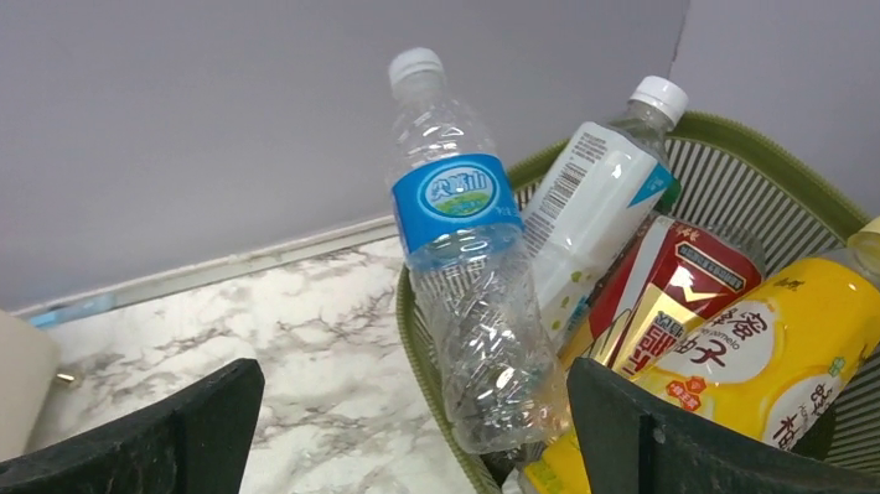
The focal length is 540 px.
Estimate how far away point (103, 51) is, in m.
0.442
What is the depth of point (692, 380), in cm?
22.6
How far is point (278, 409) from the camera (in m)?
0.611
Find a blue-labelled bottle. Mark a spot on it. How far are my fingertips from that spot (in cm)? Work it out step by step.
Where the fingertips would meet: pixel (411, 367), depth ≈ 14.9 cm
Blue-labelled bottle: pixel (460, 223), depth ≈ 25.8 cm
Forward = object depth - fingertip depth = 25.8 - 14.9 = 10.9 cm
Right of the fingertips ≈ 1.8 cm
Down from the fingertips ≈ -5.5 cm
Distance = √(forward² + right² + down²) = √(10.9² + 1.8² + (-5.5)²) = 12.3 cm
